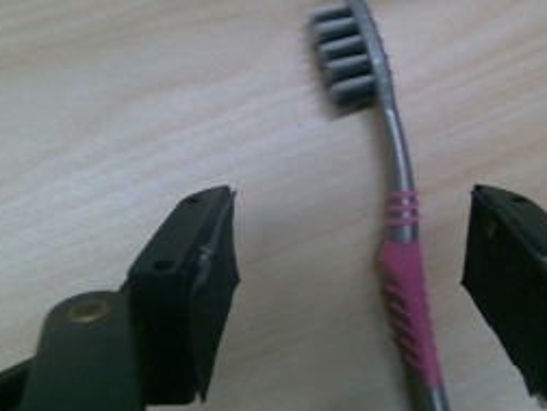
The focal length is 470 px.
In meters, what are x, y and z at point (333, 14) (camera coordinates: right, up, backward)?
(0.017, 0.054, -0.131)

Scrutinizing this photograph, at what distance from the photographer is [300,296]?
13.1cm

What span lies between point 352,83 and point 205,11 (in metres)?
0.046

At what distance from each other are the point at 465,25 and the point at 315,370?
112mm

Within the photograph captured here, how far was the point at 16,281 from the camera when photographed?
0.123 m

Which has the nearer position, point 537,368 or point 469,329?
point 537,368

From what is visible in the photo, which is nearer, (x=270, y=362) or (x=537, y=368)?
(x=537, y=368)

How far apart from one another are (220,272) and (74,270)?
2.22 inches

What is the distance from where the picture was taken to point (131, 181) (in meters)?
0.127

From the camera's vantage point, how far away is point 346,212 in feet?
0.437

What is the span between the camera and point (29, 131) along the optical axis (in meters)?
0.125

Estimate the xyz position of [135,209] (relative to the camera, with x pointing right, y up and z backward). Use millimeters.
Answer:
(-36, -1, -127)

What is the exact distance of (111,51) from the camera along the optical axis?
0.129 metres

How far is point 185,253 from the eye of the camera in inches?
2.91

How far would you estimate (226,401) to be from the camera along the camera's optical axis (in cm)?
12.7

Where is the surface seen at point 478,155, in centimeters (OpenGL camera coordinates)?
(6.2, 1.5, -13.8)

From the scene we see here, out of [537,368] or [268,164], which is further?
[268,164]

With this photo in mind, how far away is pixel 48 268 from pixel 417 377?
0.336 ft

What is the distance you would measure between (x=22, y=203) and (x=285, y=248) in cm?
6.9

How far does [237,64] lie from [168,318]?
0.274 ft

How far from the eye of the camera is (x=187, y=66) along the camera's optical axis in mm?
130
